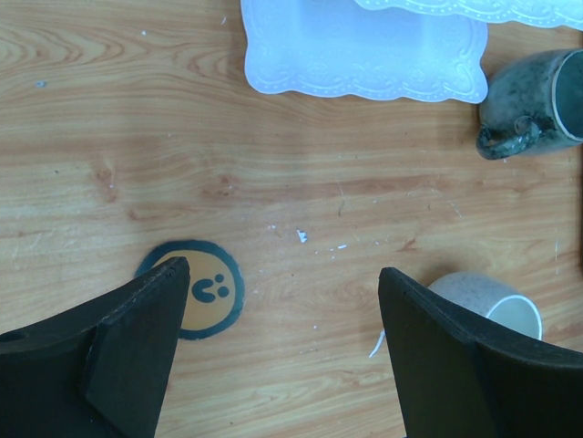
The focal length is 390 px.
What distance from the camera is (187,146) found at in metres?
0.315

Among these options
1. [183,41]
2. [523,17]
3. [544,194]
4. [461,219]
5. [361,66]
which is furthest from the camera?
[544,194]

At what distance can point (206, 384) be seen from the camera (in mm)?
333

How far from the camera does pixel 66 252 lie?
289 millimetres

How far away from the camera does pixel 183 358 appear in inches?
12.76

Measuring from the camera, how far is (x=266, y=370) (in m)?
0.352

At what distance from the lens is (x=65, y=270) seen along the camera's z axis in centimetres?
28.9

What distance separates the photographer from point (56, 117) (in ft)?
0.921

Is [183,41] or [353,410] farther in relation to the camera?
[353,410]

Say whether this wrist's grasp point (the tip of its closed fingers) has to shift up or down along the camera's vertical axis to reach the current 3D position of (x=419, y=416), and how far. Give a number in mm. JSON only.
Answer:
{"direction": "down", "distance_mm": 31}

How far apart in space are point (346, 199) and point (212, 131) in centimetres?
13.6

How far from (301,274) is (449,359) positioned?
27.5cm

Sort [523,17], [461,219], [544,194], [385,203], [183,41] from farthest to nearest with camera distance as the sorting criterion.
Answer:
[544,194] > [461,219] > [385,203] > [183,41] > [523,17]

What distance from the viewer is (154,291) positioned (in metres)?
0.109

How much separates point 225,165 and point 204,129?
0.034 meters

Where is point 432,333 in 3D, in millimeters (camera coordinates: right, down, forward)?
(34, 27, 94)

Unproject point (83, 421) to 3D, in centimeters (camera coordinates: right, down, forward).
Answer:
(-3.9, 3.8, 7.2)

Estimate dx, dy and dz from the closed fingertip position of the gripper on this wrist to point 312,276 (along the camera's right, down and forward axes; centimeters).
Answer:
(2.3, 3.2, 21.3)

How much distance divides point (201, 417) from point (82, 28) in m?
0.322

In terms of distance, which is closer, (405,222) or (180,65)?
(180,65)

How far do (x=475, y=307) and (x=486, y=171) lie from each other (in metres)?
0.168

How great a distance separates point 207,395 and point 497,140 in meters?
0.359

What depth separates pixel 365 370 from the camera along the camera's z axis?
1.277 ft

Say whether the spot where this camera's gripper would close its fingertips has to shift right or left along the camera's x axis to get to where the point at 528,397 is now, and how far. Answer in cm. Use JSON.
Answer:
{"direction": "right", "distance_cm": 3.8}

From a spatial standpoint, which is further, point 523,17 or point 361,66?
point 361,66

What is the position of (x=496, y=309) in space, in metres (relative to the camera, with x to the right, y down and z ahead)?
(0.183, 0.081, 0.350)

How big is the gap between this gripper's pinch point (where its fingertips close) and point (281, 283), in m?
0.206
